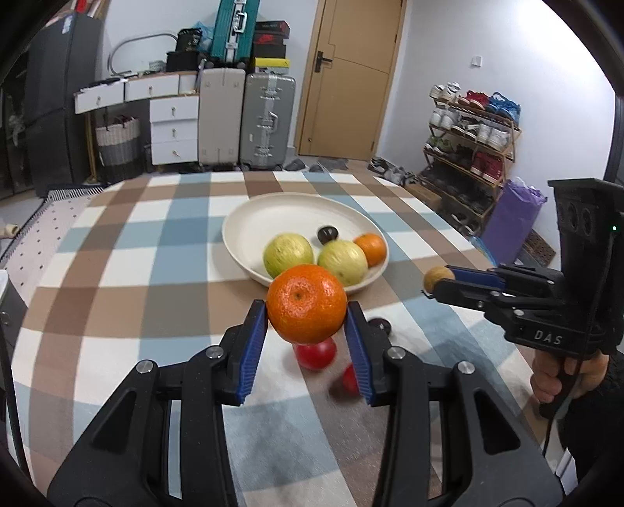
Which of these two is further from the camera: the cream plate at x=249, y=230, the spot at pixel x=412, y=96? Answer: the spot at pixel x=412, y=96
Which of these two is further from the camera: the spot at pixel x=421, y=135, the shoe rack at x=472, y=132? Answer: the spot at pixel x=421, y=135
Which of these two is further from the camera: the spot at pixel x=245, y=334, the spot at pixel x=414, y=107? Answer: the spot at pixel x=414, y=107
